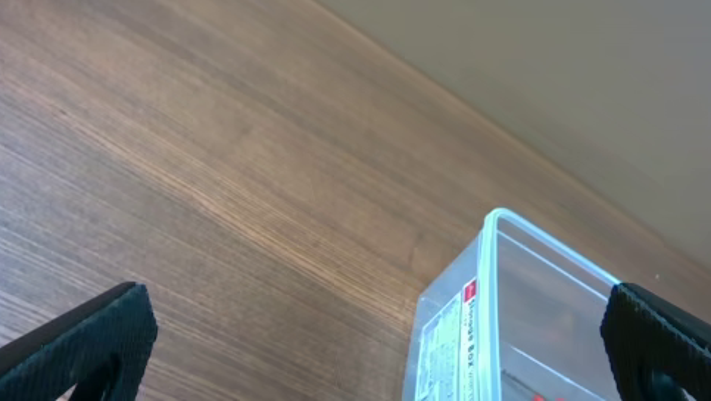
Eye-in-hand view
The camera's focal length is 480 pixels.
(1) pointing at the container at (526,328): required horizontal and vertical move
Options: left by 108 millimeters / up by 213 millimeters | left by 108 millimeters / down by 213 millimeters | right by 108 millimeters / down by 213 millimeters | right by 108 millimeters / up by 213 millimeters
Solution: right by 108 millimeters / down by 213 millimeters
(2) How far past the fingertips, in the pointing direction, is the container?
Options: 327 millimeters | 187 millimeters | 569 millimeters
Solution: 187 millimeters
